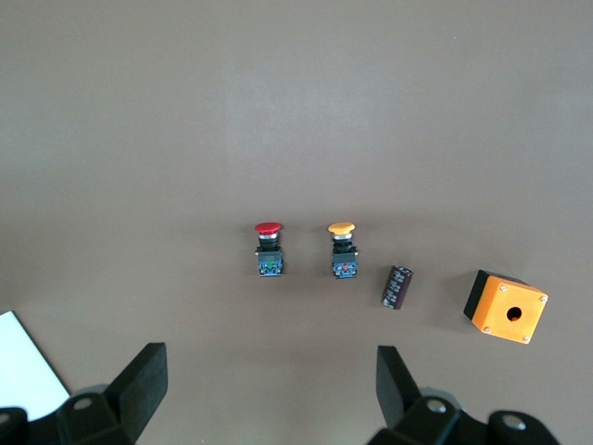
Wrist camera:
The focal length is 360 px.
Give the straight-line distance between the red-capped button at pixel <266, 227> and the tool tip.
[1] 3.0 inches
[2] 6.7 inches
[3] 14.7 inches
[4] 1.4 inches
[3] 14.7 inches
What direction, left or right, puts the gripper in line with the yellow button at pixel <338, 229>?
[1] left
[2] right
[2] right
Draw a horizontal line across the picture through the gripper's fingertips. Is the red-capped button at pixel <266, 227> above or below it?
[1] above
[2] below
[1] above
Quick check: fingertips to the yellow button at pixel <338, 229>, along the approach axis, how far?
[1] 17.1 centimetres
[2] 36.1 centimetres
[2] 36.1 centimetres
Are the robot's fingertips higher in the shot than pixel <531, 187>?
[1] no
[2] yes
[1] no
